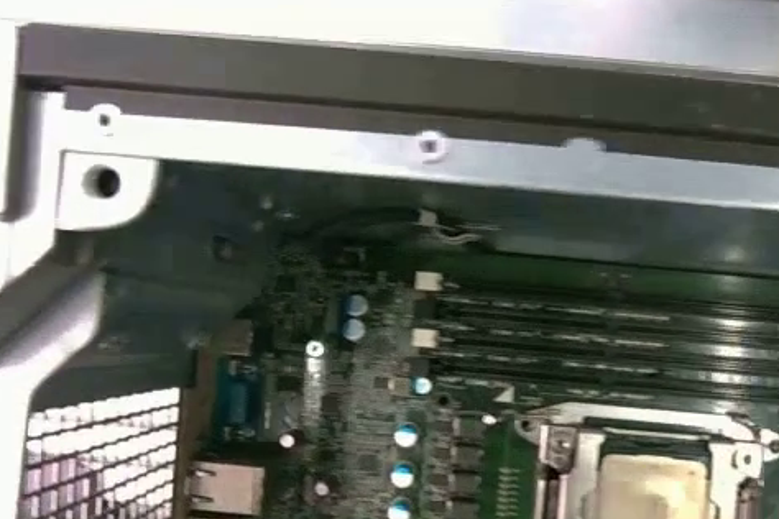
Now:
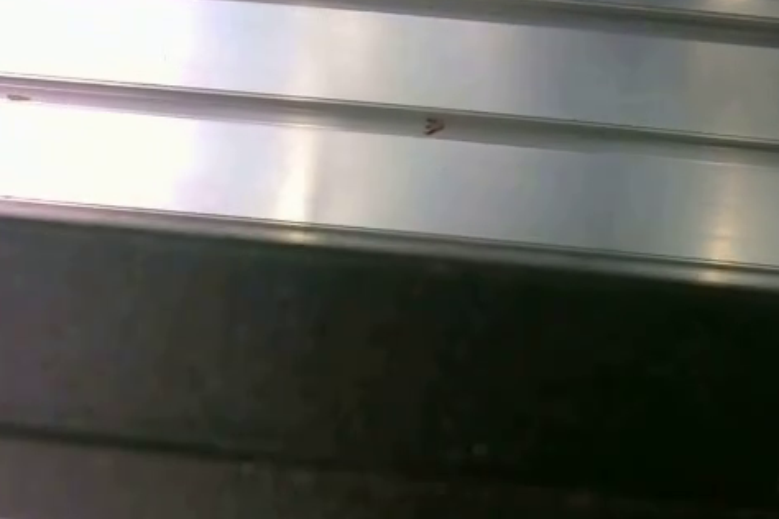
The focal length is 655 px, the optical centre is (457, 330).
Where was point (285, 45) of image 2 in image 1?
[512, 11]
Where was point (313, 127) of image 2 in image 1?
hidden
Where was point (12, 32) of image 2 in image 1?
[301, 1]
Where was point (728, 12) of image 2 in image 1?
out of view
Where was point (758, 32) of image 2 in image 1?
out of view
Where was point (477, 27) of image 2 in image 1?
out of view
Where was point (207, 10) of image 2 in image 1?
out of view
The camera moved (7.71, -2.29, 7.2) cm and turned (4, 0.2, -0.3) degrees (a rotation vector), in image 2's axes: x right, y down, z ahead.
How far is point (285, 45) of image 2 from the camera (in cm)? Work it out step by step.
In image 1: (512, 11)
Lens distortion: small
Corrected for the turn = (512, 11) rotated by (-4, -0.2, 0.3) degrees = (510, 66)
Parallax in x = 510 - 285 = 225 px
Pixels from centre = 510 - 457 = 53 px
Depth = (focal length · move right - pixels from centre · move ahead) / parallax = (655 · 7.71 - 53 · 7.2) / 225 = (5050.05 - 381.6) / 225 = 4668.45 / 225 = 20.7 cm
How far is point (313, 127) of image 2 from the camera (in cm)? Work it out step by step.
In image 1: hidden, so can't triangulate
Depth by eye ≈ 20.8 cm
